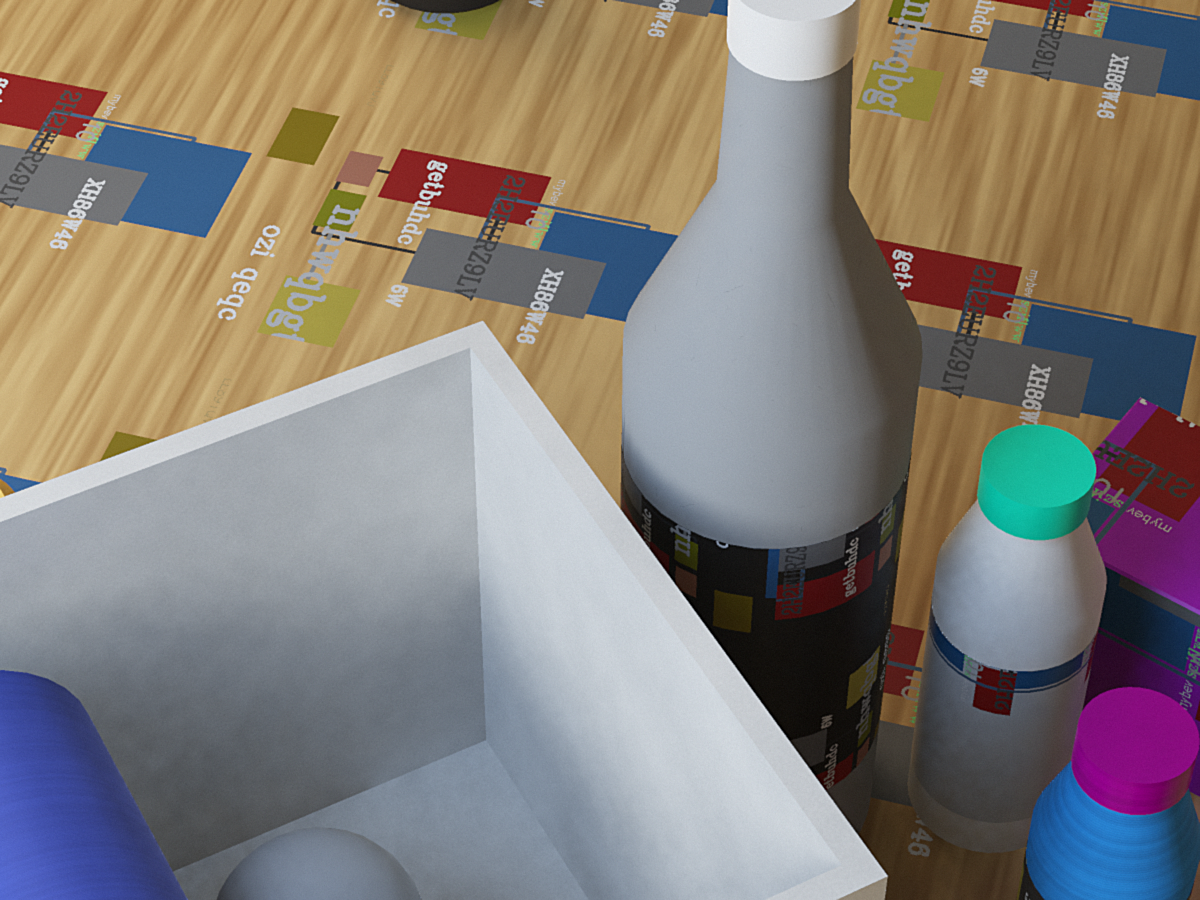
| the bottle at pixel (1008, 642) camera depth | 0.80 m |
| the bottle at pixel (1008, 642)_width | 0.05 m |
